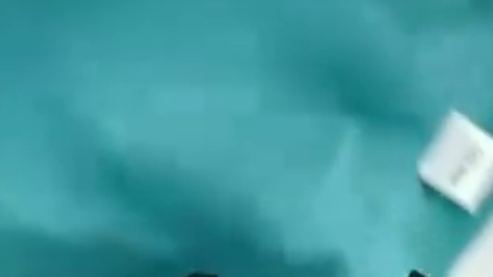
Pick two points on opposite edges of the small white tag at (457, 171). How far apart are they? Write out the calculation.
Real size ≈ 1.7 cm
Endpoints: (441, 196), (485, 131)
Size in pixels = √((485 − 441)² + (196 − 131)²) = 78 px
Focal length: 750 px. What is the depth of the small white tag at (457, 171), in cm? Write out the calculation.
Distance from the camera = focal length × real size / size in pixels = 750 × 1.7 / 78 = 16.3 cm
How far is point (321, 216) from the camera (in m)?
0.16
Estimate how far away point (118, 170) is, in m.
0.15
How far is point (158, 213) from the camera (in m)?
0.15
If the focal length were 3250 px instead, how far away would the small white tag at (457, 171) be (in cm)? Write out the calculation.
Distance from the camera = focal length × real size / size in pixels = 3250 × 1.7 / 78 = 70.8 cm
